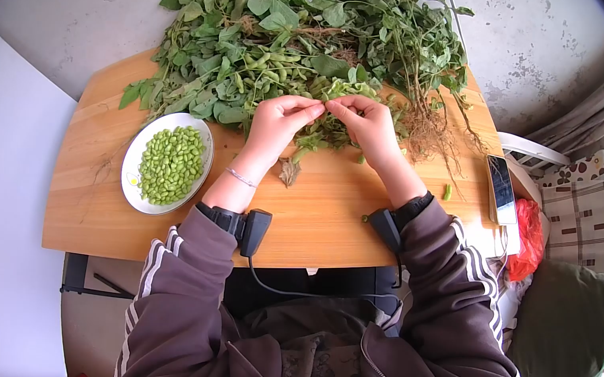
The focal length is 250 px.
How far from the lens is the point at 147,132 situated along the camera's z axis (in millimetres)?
418

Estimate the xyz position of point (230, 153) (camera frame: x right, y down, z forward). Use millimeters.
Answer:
(-129, -66, 430)

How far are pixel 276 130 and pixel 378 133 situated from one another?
0.465ft

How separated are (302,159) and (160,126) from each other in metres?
0.295

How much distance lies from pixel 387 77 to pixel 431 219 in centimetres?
32.4

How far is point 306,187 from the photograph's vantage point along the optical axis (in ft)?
1.313

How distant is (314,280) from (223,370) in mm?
381

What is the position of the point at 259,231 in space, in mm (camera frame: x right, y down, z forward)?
(-60, 60, 337)

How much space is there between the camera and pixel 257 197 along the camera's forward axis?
399 millimetres

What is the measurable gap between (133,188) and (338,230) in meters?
0.383

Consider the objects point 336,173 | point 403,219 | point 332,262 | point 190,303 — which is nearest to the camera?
point 190,303

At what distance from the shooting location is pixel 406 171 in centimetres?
33.0

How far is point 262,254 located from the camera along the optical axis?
0.366m

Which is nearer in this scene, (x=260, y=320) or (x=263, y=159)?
(x=263, y=159)

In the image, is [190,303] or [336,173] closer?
[190,303]

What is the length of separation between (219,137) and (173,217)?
0.546ft

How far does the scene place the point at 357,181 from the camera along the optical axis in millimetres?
406

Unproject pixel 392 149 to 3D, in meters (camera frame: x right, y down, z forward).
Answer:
(0.130, -0.059, 0.332)

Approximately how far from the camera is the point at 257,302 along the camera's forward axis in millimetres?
475

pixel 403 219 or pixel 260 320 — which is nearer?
pixel 403 219

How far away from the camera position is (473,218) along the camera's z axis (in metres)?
0.390

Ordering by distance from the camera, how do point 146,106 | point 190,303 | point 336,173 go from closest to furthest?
point 190,303 < point 336,173 < point 146,106

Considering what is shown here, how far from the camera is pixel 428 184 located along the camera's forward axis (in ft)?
1.343
